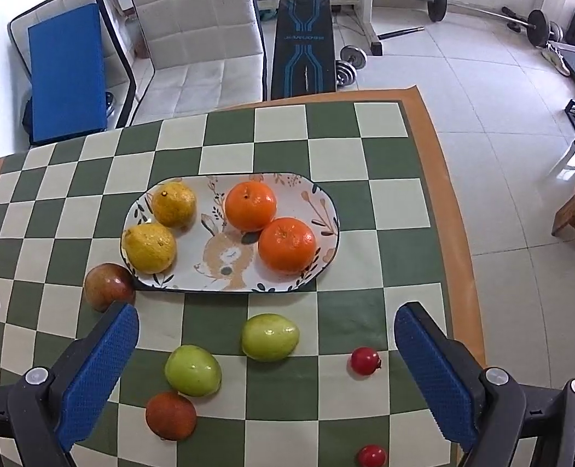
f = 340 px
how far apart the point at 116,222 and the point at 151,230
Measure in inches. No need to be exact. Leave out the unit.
5
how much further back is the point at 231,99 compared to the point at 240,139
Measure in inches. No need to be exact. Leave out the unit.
18
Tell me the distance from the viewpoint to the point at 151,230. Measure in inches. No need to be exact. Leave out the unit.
14
